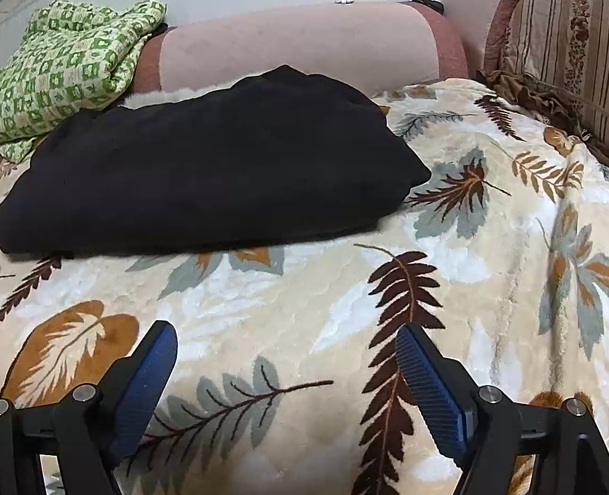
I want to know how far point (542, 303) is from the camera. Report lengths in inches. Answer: 8.0 inches, roughly.
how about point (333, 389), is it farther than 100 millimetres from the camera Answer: Yep
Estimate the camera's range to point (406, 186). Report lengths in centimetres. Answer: 26.8 centimetres from the camera.
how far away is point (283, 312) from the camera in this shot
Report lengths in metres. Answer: About 0.236 metres from the camera.
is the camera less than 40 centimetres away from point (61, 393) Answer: Yep
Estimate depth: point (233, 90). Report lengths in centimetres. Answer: Point (233, 90) sits about 33.7 centimetres away.
